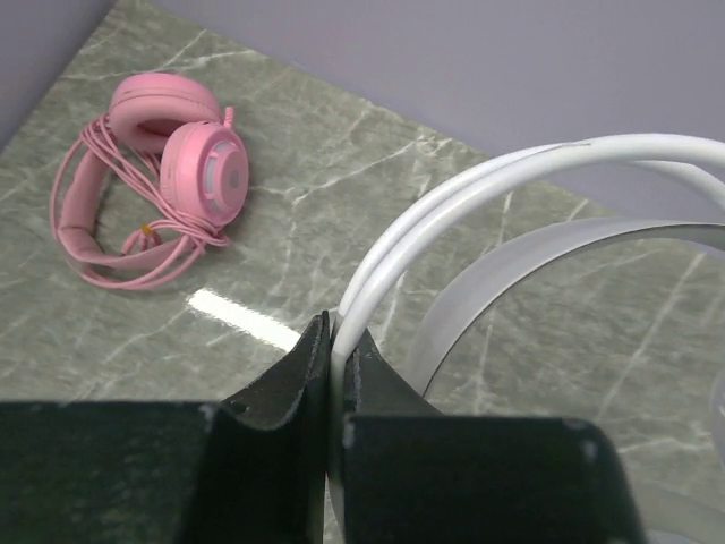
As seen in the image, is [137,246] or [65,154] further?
[65,154]

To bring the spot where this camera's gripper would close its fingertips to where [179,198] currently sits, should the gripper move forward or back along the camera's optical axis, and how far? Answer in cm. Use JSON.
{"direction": "forward", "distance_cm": 25.1}

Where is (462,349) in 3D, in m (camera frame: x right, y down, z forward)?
(0.109, 0.080, 0.474)

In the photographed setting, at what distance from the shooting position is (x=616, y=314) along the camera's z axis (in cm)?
49.5

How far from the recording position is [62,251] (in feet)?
1.484

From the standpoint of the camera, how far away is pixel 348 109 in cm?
53.4

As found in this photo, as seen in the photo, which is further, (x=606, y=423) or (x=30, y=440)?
(x=606, y=423)

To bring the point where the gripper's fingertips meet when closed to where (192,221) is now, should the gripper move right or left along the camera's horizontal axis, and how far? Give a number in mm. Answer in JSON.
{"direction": "left", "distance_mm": 152}

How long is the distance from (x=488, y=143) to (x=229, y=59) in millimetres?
331

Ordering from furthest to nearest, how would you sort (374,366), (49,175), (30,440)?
(49,175)
(374,366)
(30,440)

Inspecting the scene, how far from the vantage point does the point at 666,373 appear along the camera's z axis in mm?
483

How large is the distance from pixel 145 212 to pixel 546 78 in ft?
1.414

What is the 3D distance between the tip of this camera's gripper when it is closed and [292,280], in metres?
0.337

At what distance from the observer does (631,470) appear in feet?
1.494

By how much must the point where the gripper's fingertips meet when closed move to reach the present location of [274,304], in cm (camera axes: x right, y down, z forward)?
(-8.6, 1.4, 32.3)

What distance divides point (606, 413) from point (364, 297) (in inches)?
18.32

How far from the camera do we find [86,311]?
1.499 feet

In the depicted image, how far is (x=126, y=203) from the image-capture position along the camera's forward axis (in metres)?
0.487

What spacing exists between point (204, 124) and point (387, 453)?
1.434ft

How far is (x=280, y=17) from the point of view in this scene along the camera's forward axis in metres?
0.485

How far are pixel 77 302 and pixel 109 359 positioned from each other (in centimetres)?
7.1

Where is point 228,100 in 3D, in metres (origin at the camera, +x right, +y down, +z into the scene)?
(-0.158, -0.208, 0.526)

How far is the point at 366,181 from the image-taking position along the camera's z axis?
20.18 inches

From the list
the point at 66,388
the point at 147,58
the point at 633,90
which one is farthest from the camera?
the point at 147,58

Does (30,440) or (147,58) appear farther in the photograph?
(147,58)

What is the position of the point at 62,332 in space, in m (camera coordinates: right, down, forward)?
(-0.306, 0.059, 0.450)

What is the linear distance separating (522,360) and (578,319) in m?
0.082
